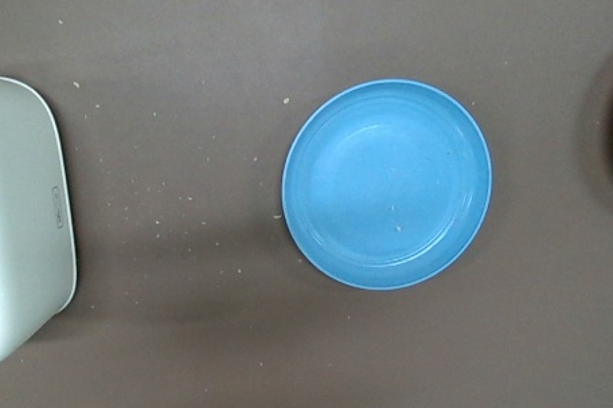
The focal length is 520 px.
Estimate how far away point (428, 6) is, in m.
0.468
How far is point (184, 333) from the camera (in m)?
0.554
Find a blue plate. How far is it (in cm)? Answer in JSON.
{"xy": [390, 176], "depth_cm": 50.5}
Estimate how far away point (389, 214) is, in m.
0.515
